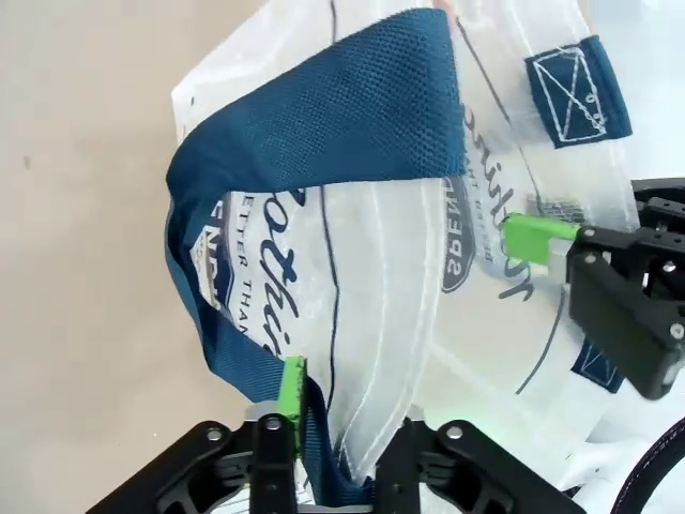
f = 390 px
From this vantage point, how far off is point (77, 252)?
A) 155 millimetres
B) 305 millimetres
B
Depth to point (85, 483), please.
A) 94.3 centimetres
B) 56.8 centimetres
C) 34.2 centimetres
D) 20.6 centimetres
C
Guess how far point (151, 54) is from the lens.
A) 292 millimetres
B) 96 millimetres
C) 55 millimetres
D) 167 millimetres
A
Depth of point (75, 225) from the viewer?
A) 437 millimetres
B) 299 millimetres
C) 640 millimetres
B
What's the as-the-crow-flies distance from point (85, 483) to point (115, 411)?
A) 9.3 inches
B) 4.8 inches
B
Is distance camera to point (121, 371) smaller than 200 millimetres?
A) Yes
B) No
B
